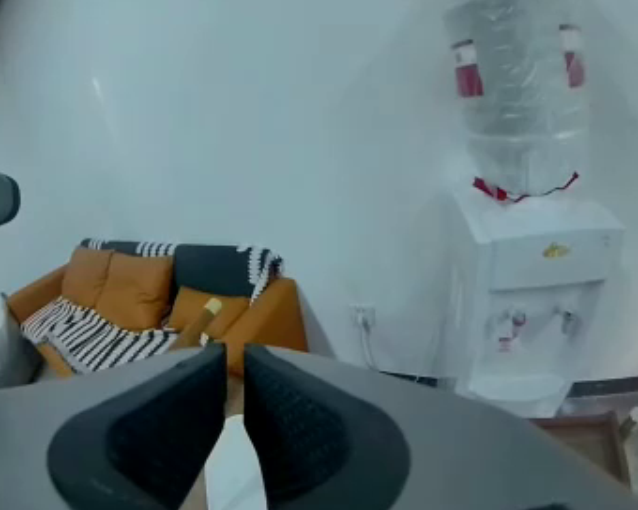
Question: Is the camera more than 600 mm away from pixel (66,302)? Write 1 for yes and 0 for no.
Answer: 1

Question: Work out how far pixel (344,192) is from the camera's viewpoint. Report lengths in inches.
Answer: Approx. 33.1 in.

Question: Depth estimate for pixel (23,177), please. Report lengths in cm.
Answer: Approx. 148.8 cm.

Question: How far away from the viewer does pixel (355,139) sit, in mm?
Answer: Approx. 751 mm.

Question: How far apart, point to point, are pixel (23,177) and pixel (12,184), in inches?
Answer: Approx. 109.3 in.

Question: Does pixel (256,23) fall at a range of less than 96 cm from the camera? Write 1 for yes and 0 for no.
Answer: 1

